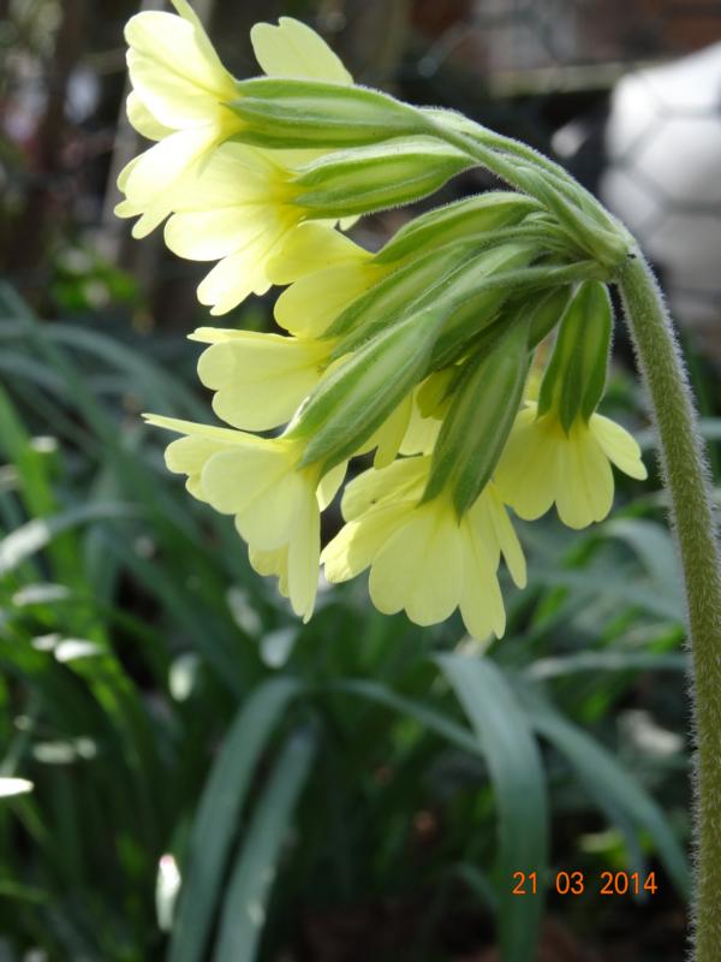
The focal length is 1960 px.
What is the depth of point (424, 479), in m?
0.203
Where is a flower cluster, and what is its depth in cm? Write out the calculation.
Position in the image: (368, 327)
Edge pixels: (176, 0), (522, 582)
Span in the image = sqrt((522 - 176)^2 + (582 - 0)^2) = 677 px
Physical span ≈ 6.6 cm
Depth = focal length * physical span / span in the image = 1960 * 6.6 / 677 = 19.1 cm
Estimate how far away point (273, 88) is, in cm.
19.0
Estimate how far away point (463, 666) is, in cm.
30.6
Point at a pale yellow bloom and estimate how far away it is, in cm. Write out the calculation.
Position in the image: (258, 497)
Edge pixels: (155, 415), (316, 591)
Span in the image = sqrt((316 - 155)^2 + (591 - 415)^2) = 239 px
Physical span ≈ 2.2 cm
Depth = focal length * physical span / span in the image = 1960 * 2.2 / 239 = 18.0 cm
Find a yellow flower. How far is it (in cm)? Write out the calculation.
Position in the image: (424, 548)
Edge pixels: (343, 505), (520, 585)
Span in the image = sqrt((520 - 343)^2 + (585 - 505)^2) = 194 px
Physical span ≈ 1.9 cm
Depth = focal length * physical span / span in the image = 1960 * 1.9 / 194 = 19.2 cm
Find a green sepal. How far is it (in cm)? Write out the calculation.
Position in the image: (481, 417)
Edge pixels: (457, 511), (522, 316)
Span in the image = sqrt((522 - 457)^2 + (511 - 316)^2) = 206 px
Physical span ≈ 2.0 cm
Depth = focal length * physical span / span in the image = 1960 * 2.0 / 206 = 19.0 cm
